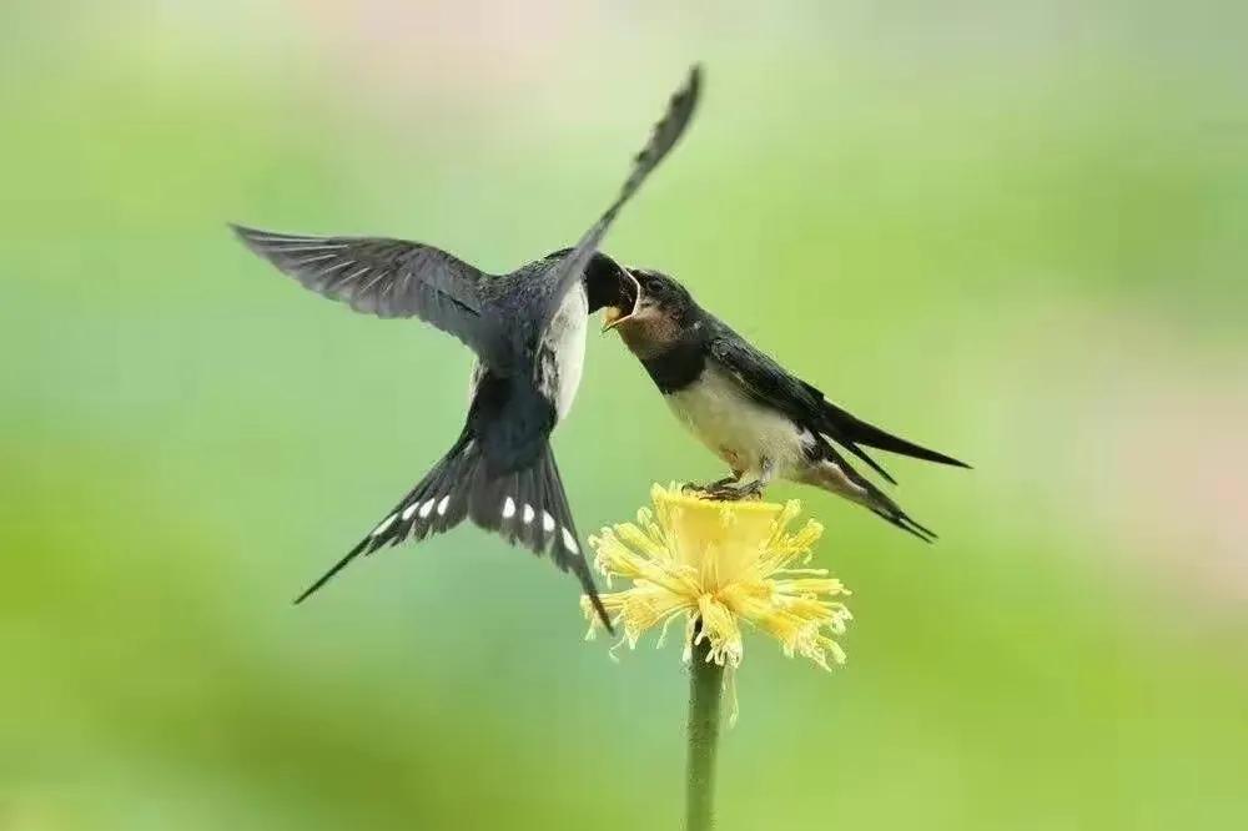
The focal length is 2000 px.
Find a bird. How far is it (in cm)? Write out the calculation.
Position in the image: (502, 372)
Opposite edges: (461, 522), (693, 69)
Size in the image = √((693 - 461)² + (522 - 69)²) = 509 px
Actual size ≈ 19.4 cm
Distance = focal length · actual size / size in the image = 2000 · 19.4 / 509 = 76.2 cm
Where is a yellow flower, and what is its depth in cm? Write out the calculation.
Position in the image: (720, 577)
Opposite edges: (590, 544), (848, 609)
Size in the image = √((848 - 590)² + (609 - 544)²) = 266 px
Actual size ≈ 9.5 cm
Distance = focal length · actual size / size in the image = 2000 · 9.5 / 266 = 71.4 cm
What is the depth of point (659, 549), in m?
0.729
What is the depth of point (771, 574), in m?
0.738
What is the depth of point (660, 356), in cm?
79.1
